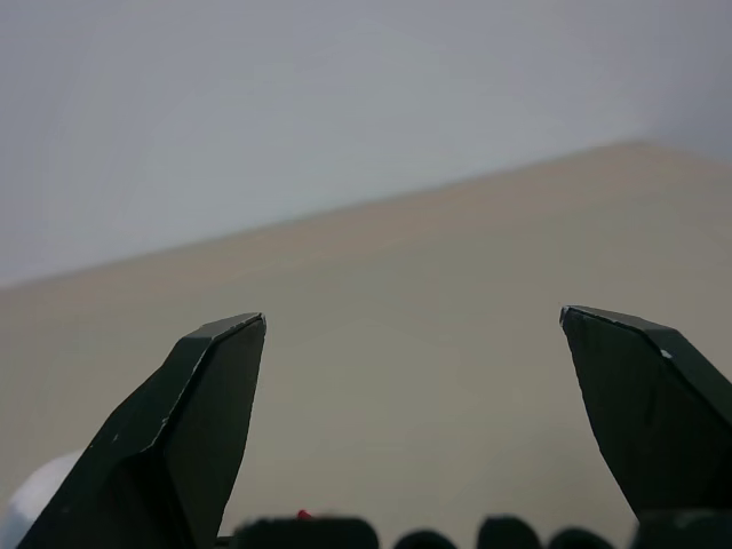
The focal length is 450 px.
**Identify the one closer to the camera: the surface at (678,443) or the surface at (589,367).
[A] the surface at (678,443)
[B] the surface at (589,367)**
A

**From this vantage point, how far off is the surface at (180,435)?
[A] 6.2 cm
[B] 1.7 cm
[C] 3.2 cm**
A

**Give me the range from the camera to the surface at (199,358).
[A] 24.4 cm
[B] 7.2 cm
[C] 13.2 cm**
B

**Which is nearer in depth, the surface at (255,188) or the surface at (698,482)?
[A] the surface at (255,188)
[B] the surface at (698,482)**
B

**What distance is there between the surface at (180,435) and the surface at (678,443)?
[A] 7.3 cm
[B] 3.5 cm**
A

